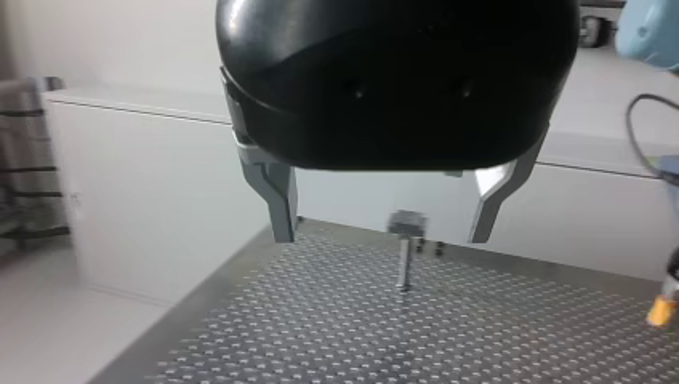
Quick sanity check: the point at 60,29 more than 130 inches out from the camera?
no
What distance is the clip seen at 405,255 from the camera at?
roughly 0.631 meters
